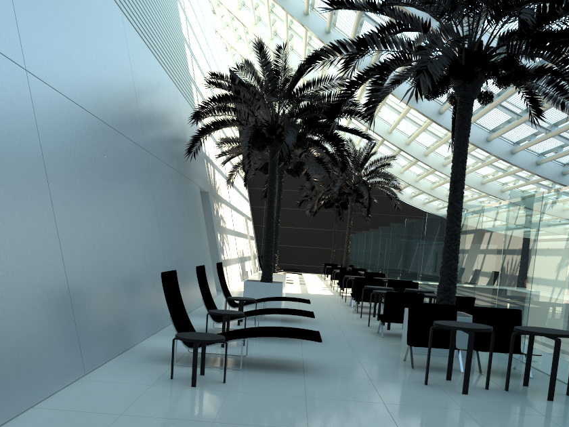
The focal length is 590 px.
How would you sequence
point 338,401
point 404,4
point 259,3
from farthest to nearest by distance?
point 259,3 → point 404,4 → point 338,401

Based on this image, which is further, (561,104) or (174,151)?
(174,151)

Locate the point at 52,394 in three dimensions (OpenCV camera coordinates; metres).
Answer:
(-2.23, 1.71, 5.37)

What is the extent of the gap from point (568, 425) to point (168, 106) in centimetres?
1175

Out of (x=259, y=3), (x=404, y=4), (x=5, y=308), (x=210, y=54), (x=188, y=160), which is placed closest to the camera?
(x=5, y=308)

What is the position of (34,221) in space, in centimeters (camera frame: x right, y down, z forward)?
(-247, 8, 582)

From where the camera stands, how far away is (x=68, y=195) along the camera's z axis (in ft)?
22.7

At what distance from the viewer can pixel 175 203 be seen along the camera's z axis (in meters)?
13.5

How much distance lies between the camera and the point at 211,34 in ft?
102

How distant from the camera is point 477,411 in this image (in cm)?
590

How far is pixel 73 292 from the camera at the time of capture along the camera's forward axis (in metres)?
6.43

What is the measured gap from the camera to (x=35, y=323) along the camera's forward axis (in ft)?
17.5

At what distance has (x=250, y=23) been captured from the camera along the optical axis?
28.2 metres

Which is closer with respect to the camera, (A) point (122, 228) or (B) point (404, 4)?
(A) point (122, 228)

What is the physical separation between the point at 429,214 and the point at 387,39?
19.7 ft

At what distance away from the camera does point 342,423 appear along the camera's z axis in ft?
16.8

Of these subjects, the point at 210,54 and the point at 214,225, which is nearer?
the point at 214,225

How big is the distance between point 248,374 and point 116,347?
188cm

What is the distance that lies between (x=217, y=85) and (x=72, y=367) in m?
9.78

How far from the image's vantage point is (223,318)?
869 cm

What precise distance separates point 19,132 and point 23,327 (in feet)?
6.55

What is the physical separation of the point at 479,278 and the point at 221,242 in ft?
35.2

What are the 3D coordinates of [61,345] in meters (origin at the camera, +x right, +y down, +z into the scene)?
(-2.28, 1.32, 5.82)
